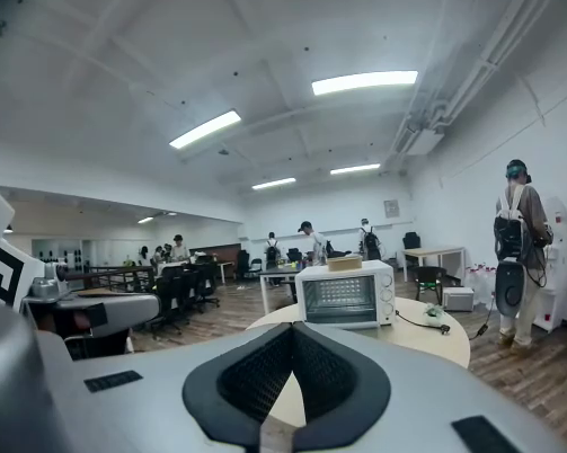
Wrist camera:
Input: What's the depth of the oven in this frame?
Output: About 2.9ft.
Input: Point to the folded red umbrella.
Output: No folded red umbrella visible.
